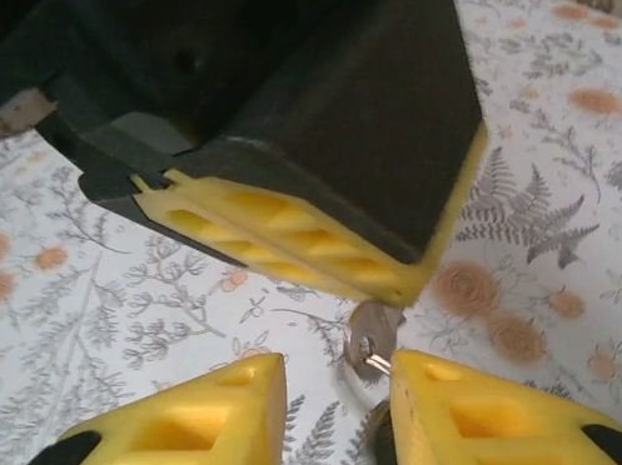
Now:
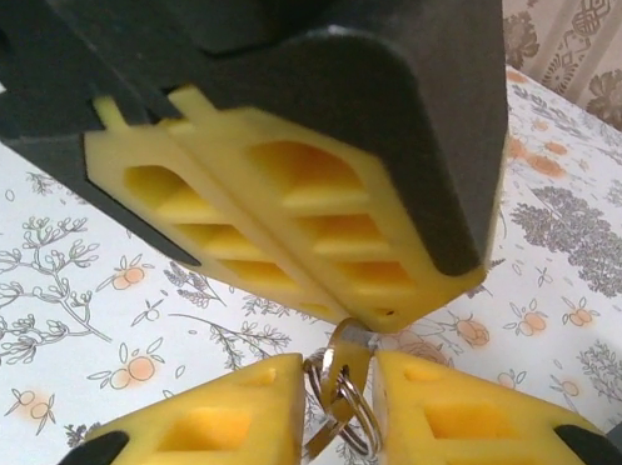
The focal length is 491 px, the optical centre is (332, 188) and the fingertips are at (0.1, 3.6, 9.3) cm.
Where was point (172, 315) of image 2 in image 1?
[274, 310]
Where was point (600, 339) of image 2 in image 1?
out of view
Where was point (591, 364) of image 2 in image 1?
out of view
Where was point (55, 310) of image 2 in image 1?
[178, 314]
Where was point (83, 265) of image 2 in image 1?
[196, 273]
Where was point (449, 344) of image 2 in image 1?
[541, 317]
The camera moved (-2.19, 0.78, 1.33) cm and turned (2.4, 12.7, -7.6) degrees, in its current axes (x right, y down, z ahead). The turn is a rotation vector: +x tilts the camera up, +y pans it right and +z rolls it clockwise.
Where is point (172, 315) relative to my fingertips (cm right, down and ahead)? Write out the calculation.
Match in image 1: (274, 310)
Lens distortion: small
With the camera's turn undone = (274, 310) rotated by (-2.4, -12.7, 7.6) degrees = (139, 323)
Parallax in x = 139 - 172 = -33 px
Pixels from centre = 139 - 332 = -193 px
Depth = (focal length * move right - pixels from centre * move ahead) / parallax = (491 * (-2.19) - (-193) * 1.33) / (-33) = (-1075.29 - (-256.69)) / (-33) = -818.6 / (-33) = 24.8 cm
Right of the camera = (x - centre x) * depth / focal length = (172 - 332) * 24.8 / 491 = -8.1 cm
Down from the camera = (y - centre y) * depth / focal length = (315 - 188) * 24.8 / 491 = 6.4 cm
From the fingertips = (right, down, depth) - fingertips = (-8.1, 6.4, 24.8) - (0.1, 3.6, 9.3) = (-8.2, 2.8, 15.5) cm
Between the fingers? no
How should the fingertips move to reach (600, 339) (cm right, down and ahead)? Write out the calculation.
Match in image 1: out of view, so can't triangulate
Depth ~ 29.5 cm
Right of the camera ~ 16.3 cm
Down from the camera ~ 9.2 cm
From the fingertips = (right, down, depth) - fingertips = (16.3, 9.2, 29.5) - (0.1, 3.6, 9.3) = (16.2, 5.6, 20.2) cm
Between the fingers? no
